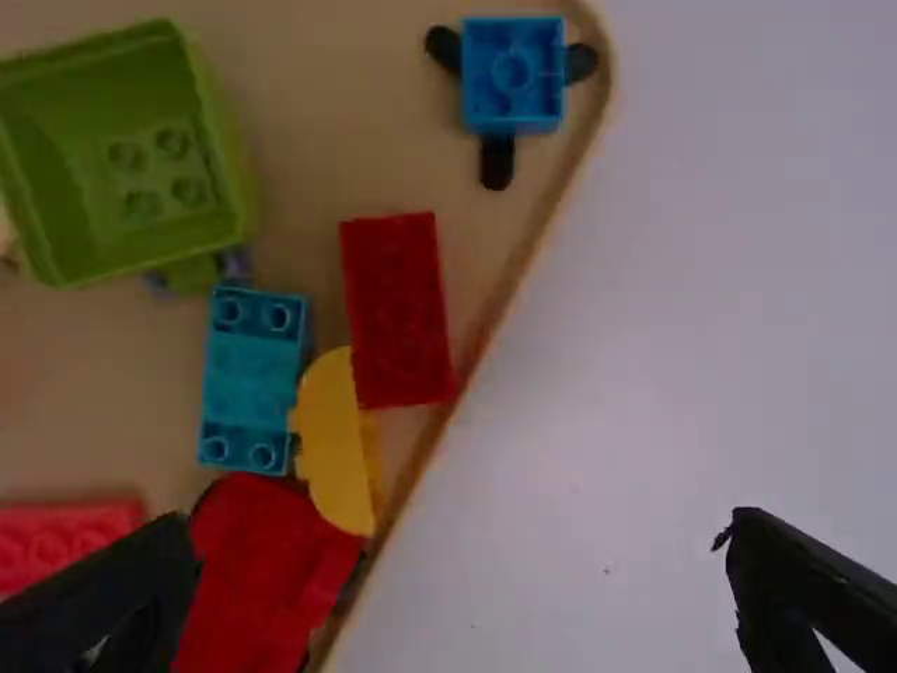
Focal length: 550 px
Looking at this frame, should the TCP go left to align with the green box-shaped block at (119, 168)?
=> Yep
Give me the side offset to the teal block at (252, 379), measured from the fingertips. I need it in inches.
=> 2.8 inches left
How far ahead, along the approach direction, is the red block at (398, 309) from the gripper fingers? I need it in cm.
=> About 10.2 centimetres
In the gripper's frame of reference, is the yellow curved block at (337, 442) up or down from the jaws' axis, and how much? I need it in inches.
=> 1.5 inches down
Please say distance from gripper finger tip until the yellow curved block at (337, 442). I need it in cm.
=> About 9.6 centimetres
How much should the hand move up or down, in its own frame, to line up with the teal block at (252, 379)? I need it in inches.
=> 0.9 inches down
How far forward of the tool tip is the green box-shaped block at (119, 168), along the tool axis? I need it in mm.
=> About 111 millimetres
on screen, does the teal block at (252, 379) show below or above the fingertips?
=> Above
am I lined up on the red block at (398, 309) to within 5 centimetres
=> Yep
